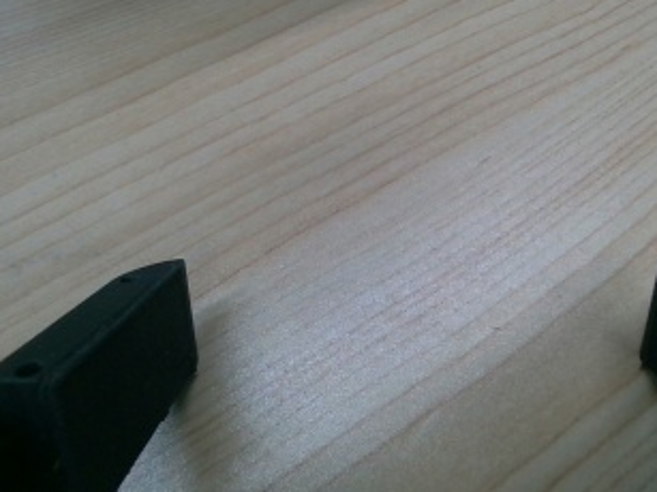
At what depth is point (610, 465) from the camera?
0.329ft

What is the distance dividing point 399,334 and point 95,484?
0.074 m

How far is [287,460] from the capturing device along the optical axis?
108 millimetres

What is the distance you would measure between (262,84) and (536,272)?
0.356 feet

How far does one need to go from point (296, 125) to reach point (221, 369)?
79mm

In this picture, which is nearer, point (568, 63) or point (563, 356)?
point (563, 356)

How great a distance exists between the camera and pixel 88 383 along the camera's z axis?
0.065 meters

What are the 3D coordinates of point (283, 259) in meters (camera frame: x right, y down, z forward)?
(-0.012, 0.004, 0.132)

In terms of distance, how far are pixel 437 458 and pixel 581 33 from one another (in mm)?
153

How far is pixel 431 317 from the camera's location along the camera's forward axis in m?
0.120

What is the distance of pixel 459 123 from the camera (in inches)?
5.81

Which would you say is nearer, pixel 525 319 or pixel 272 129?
pixel 525 319

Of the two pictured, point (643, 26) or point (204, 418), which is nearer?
point (204, 418)

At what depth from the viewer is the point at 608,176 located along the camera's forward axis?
0.134 meters

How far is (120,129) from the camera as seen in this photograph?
15.8cm

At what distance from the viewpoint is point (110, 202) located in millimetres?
145

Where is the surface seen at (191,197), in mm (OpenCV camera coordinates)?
(-41, -14, 144)

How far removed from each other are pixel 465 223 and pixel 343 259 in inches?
1.45

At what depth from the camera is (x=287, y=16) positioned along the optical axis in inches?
6.94

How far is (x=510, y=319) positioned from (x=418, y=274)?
1.05 inches

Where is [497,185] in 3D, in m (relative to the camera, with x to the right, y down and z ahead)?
(0.051, -0.018, 0.136)
